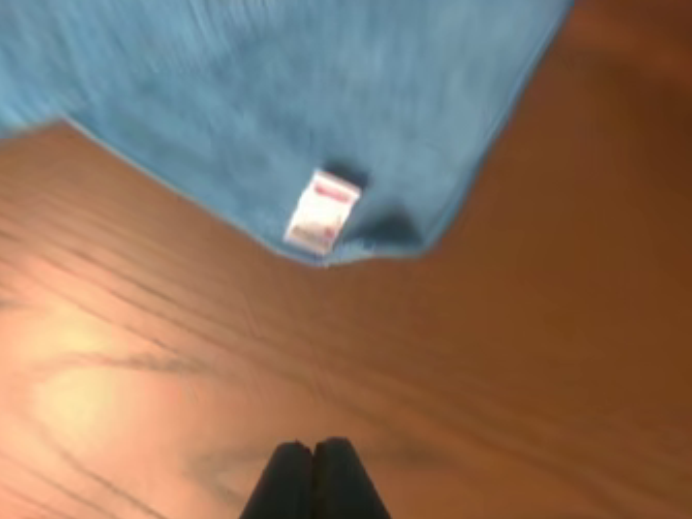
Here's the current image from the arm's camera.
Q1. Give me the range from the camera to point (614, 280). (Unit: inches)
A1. 11.6 in

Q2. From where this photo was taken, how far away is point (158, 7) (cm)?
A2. 27.9 cm

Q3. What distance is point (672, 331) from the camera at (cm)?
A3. 29.8 cm

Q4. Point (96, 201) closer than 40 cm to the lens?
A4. yes

